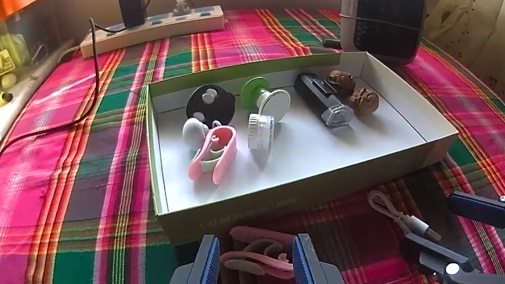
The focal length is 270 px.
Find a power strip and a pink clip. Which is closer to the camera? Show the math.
Power strip: at (163, 26), depth ≈ 37.4 cm
Pink clip: at (219, 149), depth ≈ 20.4 cm
Depths: 20.4 < 37.4
Closer to the camera: pink clip
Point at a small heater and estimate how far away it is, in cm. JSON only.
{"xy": [383, 12], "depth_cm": 26.8}
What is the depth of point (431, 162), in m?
0.199
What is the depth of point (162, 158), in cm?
20.7
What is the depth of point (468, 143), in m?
0.227
